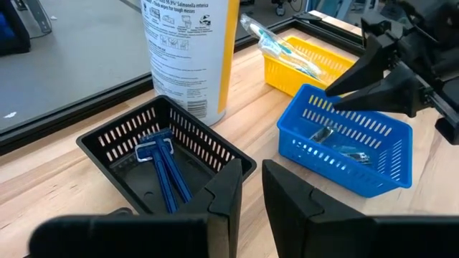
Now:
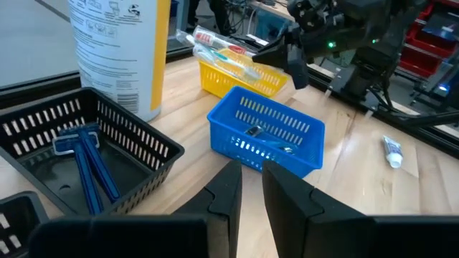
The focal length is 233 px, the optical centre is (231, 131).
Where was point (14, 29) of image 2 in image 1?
[91, 21]
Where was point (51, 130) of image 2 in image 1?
[133, 137]
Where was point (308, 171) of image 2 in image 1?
[388, 189]
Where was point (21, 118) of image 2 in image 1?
[111, 130]
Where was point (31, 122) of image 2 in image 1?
[118, 133]
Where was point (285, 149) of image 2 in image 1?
[361, 156]
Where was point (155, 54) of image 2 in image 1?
[223, 60]
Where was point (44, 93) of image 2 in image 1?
[124, 97]
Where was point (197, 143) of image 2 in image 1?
[264, 147]
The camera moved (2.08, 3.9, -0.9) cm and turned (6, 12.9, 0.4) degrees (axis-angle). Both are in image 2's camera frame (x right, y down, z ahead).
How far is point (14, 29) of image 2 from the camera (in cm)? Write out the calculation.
Match in image 1: (91, 21)
Lens distortion: small
With the camera's turn undone = (91, 21) rotated by (-6, -12.9, -0.4) degrees = (16, 34)
Disparity in y = 34 - 29 = 5 px, too small to triangulate
Depth ≈ 210.1 cm
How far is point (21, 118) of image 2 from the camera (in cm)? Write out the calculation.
Match in image 1: (111, 130)
Lens distortion: small
With the camera's turn undone = (111, 130) rotated by (-6, -12.9, -0.4) degrees = (33, 158)
Disparity in y = 158 - 118 = 40 px
Pixels from centre = 158 - 131 = 27 px
Depth = (focal length * move down - pixels from centre * move ahead) / disparity = (233 * 3.9 - 27 * (-0.9)) / 40 = (908.7 - (-24.3)) / 40 = 933 / 40 = 23.3 cm
